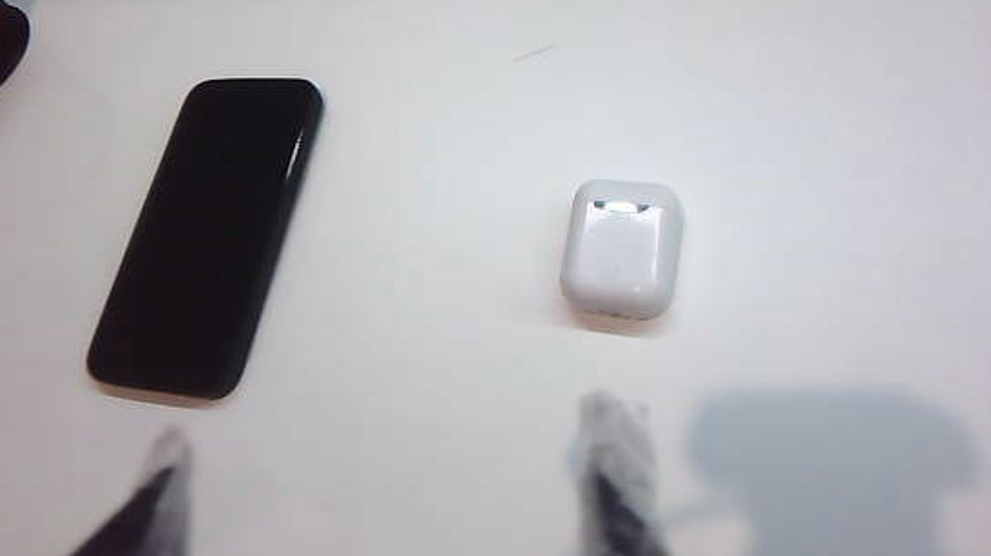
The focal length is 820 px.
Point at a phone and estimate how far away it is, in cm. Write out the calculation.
Pixel: (209, 234)
Edge pixels: (154, 399), (255, 78)
Span in the image = √((255 − 154)² + (399 − 78)²) = 337 px
True span ≈ 16.7 cm
Distance from the camera = focal length × true span ÷ span in the image = 820 × 16.7 ÷ 337 = 40.6 cm
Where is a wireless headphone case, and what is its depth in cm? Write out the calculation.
Pixel: (620, 249)
Edge pixels: (612, 315), (634, 183)
Span in the image = √((634 − 612)² + (315 − 183)²) = 134 px
True span ≈ 5.5 cm
Distance from the camera = focal length × true span ÷ span in the image = 820 × 5.5 ÷ 134 = 33.7 cm
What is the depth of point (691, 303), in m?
0.32
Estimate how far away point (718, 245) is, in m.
0.33
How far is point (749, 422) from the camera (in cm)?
29.8
